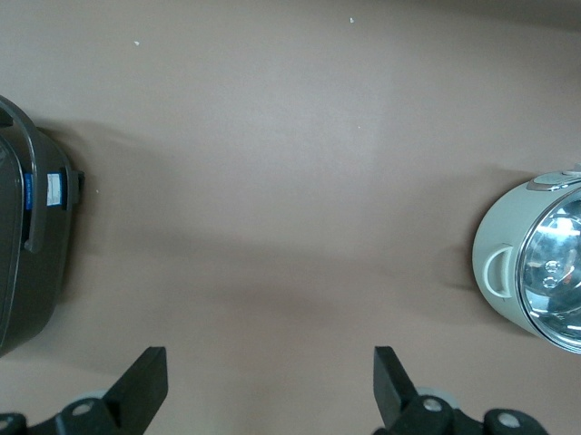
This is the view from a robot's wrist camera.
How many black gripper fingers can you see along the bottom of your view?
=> There are two black gripper fingers along the bottom.
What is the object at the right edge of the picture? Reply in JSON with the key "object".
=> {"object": "pale pot-like container with a clear lid"}
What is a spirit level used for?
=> A spirit level is used to check whether a surface is perfectly horizontal or vertical.
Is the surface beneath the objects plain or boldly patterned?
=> The surface is plain, with only a few tiny pale specks on it.
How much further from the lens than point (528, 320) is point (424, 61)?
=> By about 8.3 cm.
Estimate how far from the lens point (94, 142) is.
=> Close to 56.8 cm.
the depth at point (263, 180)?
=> About 57.5 cm from the camera.
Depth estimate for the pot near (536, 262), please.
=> 53.6 cm.
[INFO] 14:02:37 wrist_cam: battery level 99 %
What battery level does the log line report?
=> The log line reports a battery level of 99 %.
